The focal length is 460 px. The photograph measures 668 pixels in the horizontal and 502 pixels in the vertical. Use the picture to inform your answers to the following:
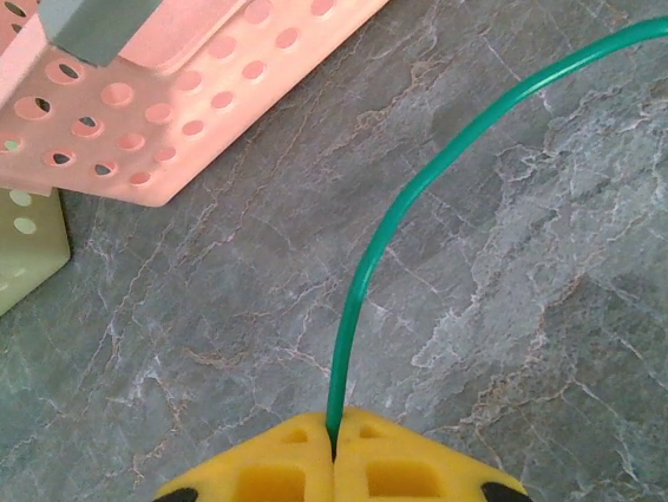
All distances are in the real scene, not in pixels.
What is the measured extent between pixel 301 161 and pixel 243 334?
0.218 feet

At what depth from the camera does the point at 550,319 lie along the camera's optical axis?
4.77 inches

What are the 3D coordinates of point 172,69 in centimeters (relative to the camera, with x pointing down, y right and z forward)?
(-5.2, -4.6, 13.2)

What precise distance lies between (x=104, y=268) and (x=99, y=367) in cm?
4.5

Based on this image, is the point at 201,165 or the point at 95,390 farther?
the point at 95,390

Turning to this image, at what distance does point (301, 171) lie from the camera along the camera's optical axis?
16.5 centimetres

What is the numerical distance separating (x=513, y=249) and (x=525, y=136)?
32mm

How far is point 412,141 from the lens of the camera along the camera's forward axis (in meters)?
0.147

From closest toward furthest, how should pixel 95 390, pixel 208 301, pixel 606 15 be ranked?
pixel 606 15 → pixel 208 301 → pixel 95 390

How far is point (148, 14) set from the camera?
0.338 ft

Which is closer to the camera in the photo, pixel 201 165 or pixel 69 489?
pixel 201 165

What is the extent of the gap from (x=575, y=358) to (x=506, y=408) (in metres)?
0.022

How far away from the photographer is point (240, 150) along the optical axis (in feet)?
0.591

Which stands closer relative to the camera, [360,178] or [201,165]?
[360,178]

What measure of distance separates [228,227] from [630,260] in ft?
0.433

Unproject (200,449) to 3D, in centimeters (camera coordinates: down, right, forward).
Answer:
(7.5, -5.0, 17.2)

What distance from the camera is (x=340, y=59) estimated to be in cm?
16.3

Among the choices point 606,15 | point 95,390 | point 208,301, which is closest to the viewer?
point 606,15

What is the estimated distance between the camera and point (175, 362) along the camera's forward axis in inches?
7.20

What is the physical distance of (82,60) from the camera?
106 mm

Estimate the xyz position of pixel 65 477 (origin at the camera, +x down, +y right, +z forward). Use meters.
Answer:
(0.103, -0.122, 0.207)

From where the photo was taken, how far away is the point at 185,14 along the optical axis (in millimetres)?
200
